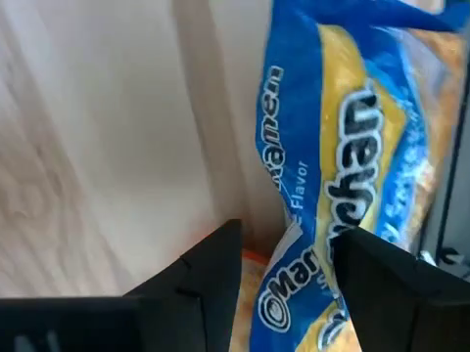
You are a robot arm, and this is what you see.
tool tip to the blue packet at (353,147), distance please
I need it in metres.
roughly 0.039 metres

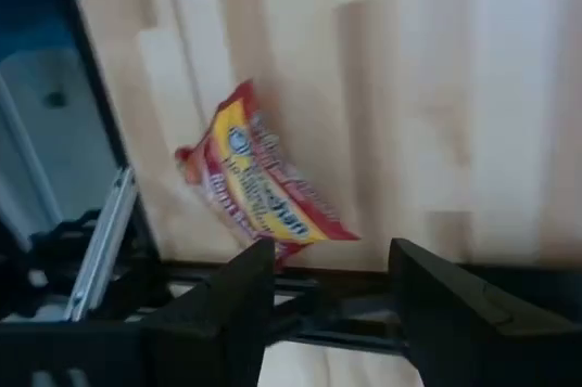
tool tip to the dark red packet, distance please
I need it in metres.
roughly 0.153 metres

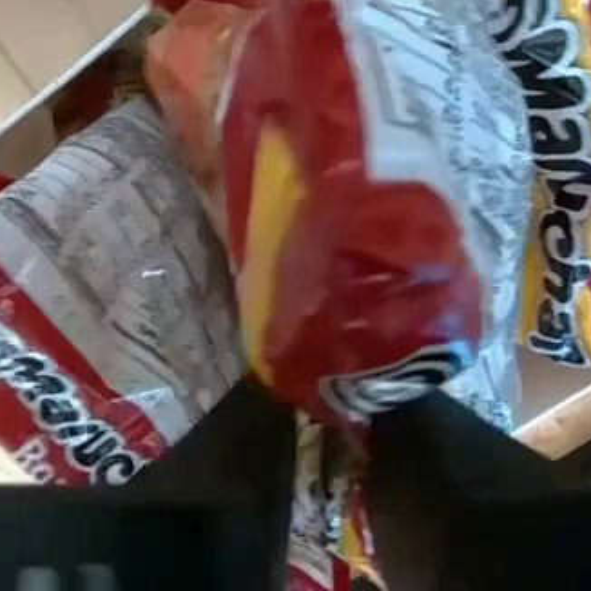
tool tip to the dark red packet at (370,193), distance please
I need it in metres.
roughly 0.051 metres

